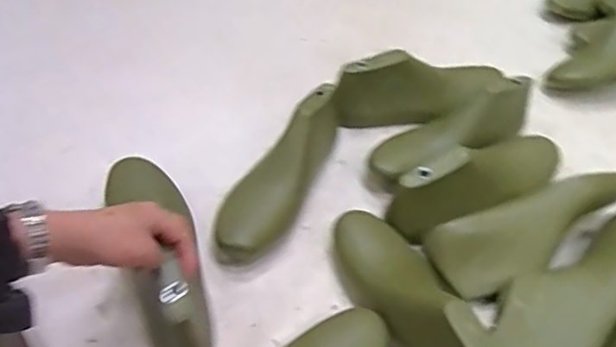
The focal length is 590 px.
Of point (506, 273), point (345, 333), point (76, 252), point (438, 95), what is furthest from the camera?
point (438, 95)

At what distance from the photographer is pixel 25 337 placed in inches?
21.82

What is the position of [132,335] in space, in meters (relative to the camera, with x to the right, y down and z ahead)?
(-0.168, 0.155, 0.562)

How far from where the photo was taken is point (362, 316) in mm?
556

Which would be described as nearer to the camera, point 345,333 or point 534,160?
point 345,333

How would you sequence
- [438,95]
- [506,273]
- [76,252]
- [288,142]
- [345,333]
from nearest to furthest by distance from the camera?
[76,252] → [345,333] → [506,273] → [288,142] → [438,95]

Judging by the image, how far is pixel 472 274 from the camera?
614 mm

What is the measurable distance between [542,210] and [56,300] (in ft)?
1.698

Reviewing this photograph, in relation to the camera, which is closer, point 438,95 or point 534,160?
point 534,160

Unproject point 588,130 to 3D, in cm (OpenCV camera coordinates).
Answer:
(40.5, -6.2, 84.8)

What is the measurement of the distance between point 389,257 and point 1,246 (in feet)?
1.079

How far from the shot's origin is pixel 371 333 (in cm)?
54.0

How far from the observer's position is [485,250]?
612mm

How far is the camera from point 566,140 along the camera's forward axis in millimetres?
816

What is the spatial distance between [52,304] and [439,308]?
1.246 feet

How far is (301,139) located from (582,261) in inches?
13.04

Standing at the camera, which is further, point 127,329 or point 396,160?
point 396,160

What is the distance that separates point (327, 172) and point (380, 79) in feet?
0.463

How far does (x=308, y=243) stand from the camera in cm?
66.2

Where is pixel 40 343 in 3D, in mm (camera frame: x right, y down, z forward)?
(-253, 161, 554)

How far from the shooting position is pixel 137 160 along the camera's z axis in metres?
0.682

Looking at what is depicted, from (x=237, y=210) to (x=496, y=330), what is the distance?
28.9cm

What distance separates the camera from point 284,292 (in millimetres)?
614
